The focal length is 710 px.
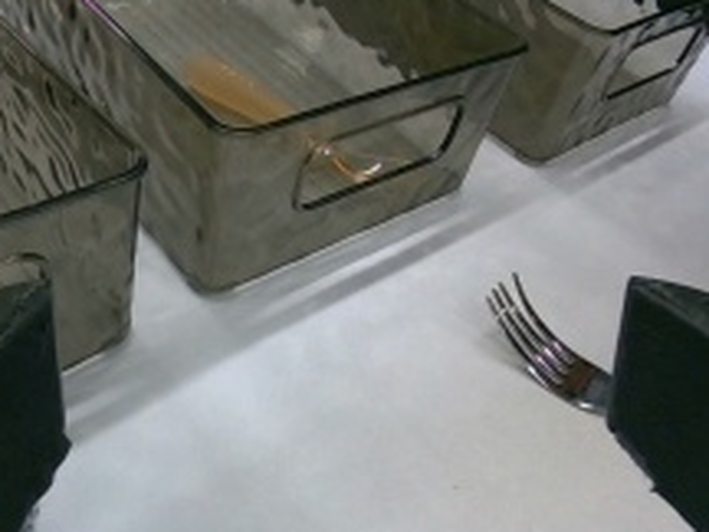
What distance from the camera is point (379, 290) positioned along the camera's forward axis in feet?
0.936

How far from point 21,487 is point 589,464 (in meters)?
0.211

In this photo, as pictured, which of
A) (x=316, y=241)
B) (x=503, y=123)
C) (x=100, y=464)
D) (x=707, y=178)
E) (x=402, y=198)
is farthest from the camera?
(x=707, y=178)

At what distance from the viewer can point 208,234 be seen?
0.240 metres

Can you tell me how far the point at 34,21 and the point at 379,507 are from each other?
9.37 inches

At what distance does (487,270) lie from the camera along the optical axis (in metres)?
0.310

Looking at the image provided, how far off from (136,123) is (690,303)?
8.05 inches

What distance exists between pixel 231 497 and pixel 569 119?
0.821ft

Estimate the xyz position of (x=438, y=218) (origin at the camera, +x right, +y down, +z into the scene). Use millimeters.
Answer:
(37, -21, 327)

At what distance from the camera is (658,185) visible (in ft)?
1.283

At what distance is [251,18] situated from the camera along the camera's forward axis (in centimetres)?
41.6

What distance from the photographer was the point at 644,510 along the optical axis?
9.57 inches

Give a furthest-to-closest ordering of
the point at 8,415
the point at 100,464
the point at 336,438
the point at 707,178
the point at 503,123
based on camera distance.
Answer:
the point at 707,178 > the point at 503,123 > the point at 336,438 > the point at 100,464 > the point at 8,415

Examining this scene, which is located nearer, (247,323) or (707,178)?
(247,323)

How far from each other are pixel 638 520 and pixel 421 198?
15.2 cm

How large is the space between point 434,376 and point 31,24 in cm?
22.4

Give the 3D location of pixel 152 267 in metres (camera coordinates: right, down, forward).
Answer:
(-0.077, 0.001, 0.265)

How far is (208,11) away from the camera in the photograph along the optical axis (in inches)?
16.26

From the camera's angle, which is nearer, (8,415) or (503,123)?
(8,415)

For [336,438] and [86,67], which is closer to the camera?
[336,438]

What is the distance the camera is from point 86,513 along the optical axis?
0.636 feet

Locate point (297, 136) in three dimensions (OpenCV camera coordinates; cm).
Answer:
(-1.9, -4.1, 22.6)

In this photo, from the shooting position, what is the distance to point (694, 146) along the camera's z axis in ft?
1.417
